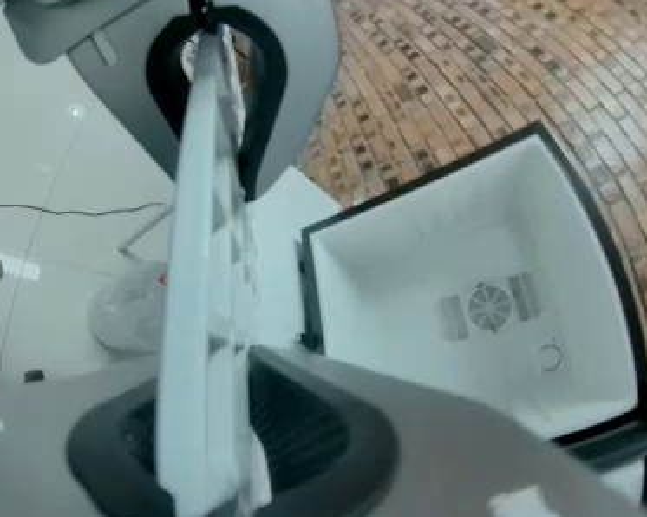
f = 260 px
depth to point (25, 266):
19.5 in
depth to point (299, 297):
19.9 in
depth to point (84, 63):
1.8 in
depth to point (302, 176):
27.3 in
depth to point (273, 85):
3.1 in
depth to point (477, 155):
15.1 in
